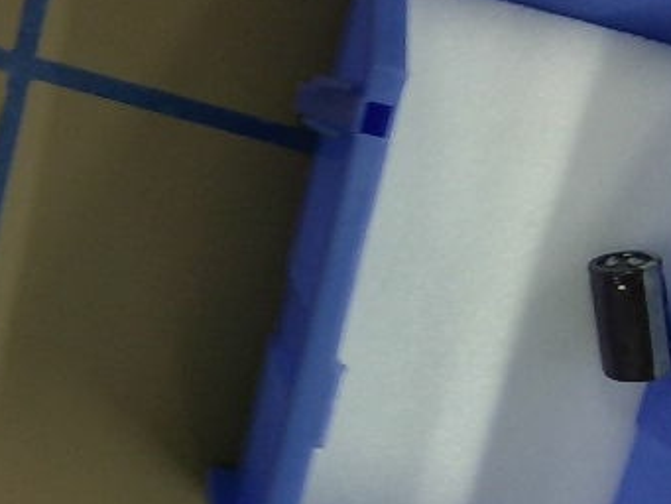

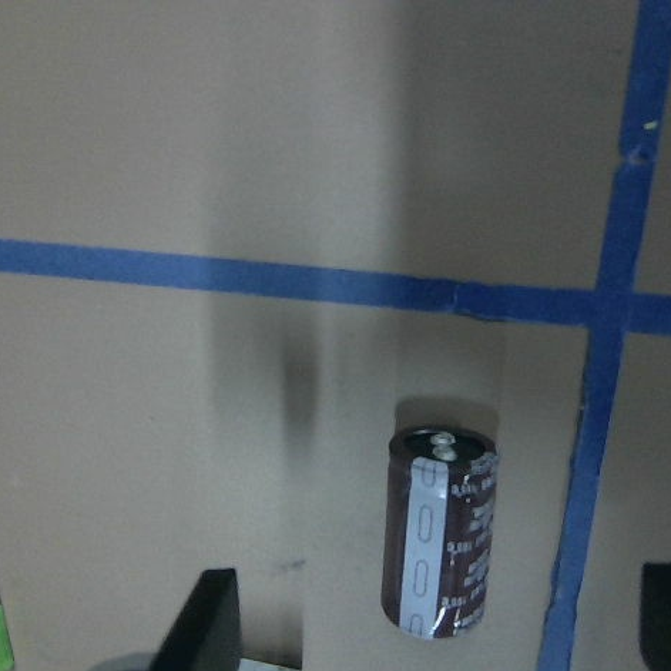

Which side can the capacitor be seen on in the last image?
right
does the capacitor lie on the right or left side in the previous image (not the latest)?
right
